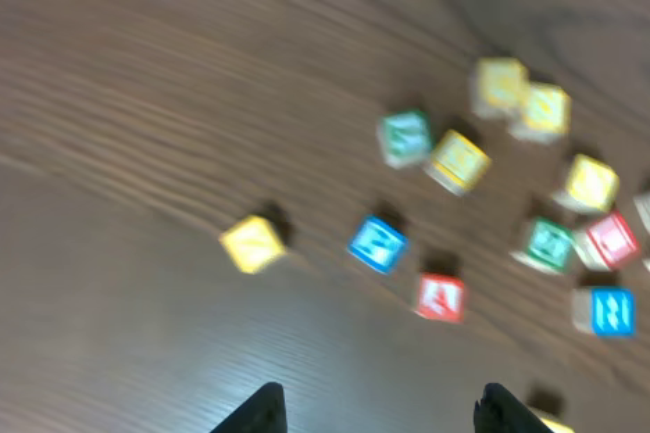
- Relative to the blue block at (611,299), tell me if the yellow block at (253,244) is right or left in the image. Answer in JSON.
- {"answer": "left"}
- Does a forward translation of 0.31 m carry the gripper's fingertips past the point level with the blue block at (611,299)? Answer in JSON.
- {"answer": true}
